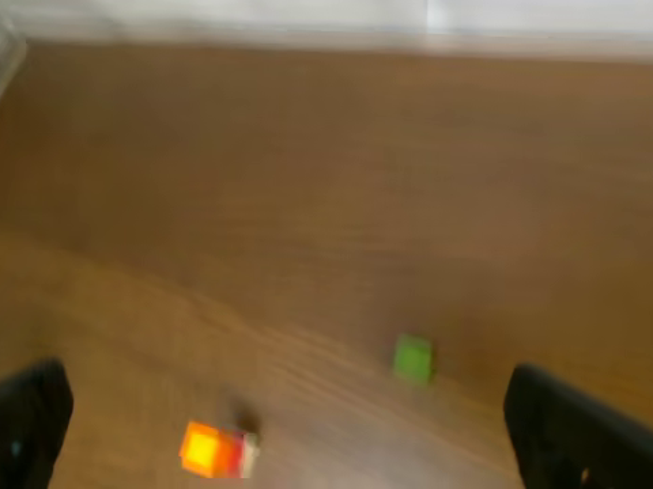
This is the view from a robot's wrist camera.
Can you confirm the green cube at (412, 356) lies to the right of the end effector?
yes
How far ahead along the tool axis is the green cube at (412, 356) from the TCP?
211 millimeters
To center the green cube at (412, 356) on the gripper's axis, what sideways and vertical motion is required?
102 millimeters right, 180 millimeters down
